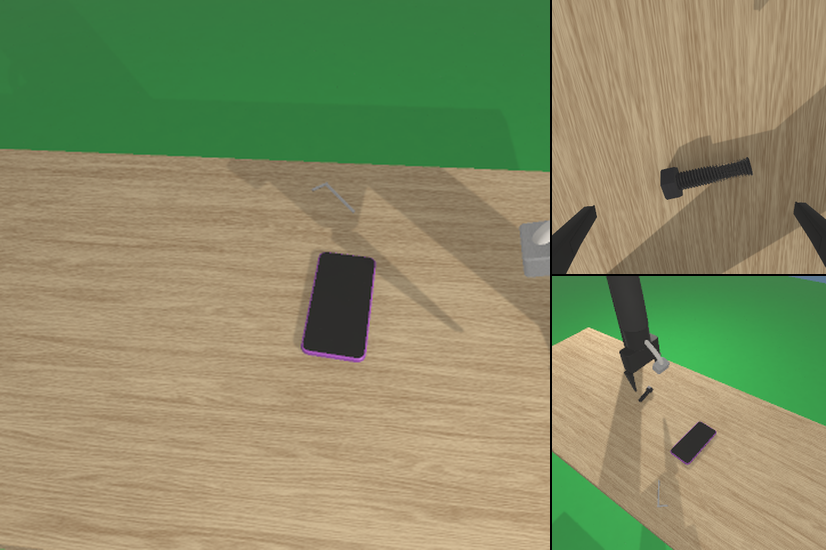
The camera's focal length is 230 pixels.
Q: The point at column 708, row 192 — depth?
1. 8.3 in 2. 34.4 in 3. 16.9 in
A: 1. 8.3 in
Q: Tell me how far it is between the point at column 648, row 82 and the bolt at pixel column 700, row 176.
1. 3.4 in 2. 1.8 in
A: 1. 3.4 in
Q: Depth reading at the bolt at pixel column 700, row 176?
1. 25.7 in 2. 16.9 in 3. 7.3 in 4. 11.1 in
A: 3. 7.3 in
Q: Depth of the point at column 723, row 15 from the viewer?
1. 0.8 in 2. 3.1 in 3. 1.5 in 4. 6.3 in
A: 4. 6.3 in
